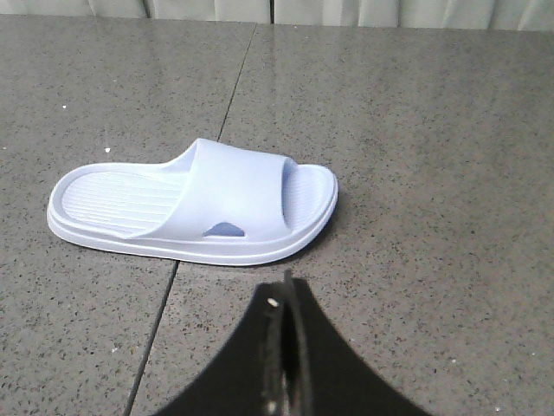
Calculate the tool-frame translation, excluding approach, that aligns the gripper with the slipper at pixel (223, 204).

Go 4 centimeters to the left and 5 centimeters down.

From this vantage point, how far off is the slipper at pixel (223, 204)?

Estimated at 32 centimeters.

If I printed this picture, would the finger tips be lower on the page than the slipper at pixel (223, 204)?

Yes.

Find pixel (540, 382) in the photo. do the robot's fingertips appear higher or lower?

In the photo, the robot's fingertips appear higher than pixel (540, 382).

